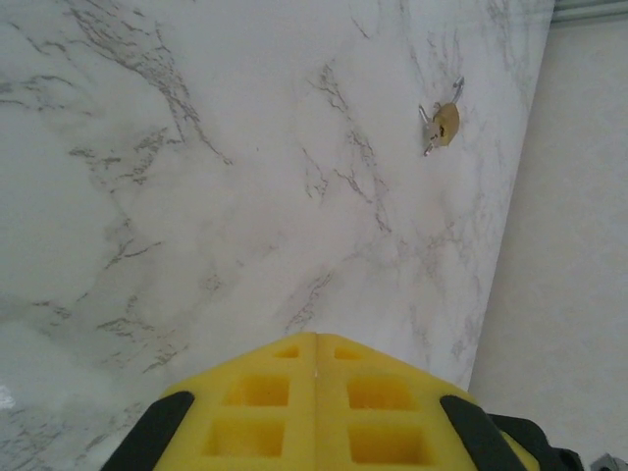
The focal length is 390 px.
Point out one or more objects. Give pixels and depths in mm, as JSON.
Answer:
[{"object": "small brass padlock", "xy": [444, 125], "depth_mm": 286}]

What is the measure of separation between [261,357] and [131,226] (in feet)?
0.196

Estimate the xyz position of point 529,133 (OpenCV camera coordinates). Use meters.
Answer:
(0.383, -0.177, 0.674)

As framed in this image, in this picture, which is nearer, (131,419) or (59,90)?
(59,90)

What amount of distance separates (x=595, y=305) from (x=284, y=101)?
2.121 ft

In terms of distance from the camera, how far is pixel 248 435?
61 mm

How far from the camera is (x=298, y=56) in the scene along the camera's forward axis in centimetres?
15.5

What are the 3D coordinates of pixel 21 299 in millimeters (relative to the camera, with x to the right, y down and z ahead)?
(-70, 16, 91)

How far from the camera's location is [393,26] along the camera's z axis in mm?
213

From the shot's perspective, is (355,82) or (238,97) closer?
(238,97)

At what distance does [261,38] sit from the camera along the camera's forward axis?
13.7 cm

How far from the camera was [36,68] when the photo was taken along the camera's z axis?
86 mm

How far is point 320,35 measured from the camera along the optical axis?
0.163 metres

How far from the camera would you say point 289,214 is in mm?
169

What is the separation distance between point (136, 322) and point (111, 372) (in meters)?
0.016

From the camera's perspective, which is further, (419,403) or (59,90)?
(59,90)

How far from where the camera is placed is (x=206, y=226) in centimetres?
13.3

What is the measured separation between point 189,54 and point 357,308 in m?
0.172
